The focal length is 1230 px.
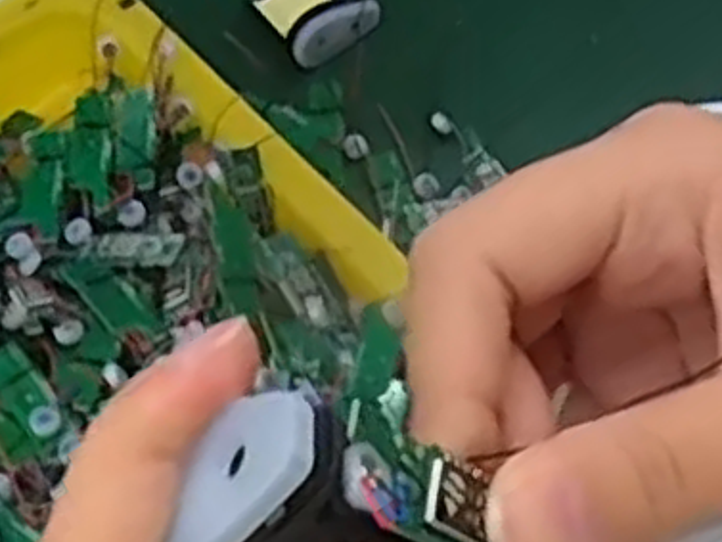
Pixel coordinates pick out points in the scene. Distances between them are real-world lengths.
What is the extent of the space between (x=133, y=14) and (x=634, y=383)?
0.893 ft

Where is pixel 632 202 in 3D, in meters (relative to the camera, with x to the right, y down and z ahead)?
(0.038, -0.010, 0.173)

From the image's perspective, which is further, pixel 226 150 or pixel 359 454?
pixel 226 150

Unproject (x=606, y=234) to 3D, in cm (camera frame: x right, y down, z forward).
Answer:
(3.5, -0.5, 17.3)

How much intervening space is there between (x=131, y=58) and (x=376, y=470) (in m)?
0.298

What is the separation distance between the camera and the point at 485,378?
0.166 meters

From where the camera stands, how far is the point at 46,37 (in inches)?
16.81

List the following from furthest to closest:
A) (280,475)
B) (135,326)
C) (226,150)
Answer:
(226,150), (135,326), (280,475)

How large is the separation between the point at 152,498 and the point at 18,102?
1.012ft

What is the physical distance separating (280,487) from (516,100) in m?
0.309

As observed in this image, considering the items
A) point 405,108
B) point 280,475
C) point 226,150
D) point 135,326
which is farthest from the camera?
point 405,108

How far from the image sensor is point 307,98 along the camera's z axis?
1.427 feet

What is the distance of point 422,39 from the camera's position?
1.458ft

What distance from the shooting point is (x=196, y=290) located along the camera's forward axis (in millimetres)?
355

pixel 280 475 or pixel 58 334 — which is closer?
pixel 280 475

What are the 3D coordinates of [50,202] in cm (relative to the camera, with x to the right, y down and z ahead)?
(-9.7, -2.2, 38.7)

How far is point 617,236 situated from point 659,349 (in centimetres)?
3.4

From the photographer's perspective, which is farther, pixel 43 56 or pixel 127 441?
pixel 43 56

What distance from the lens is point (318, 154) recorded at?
16.72 inches

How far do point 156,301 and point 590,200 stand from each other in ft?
0.683

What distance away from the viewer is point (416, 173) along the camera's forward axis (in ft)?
1.376

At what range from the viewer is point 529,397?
0.581 feet

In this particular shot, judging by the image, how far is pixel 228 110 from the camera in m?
0.402
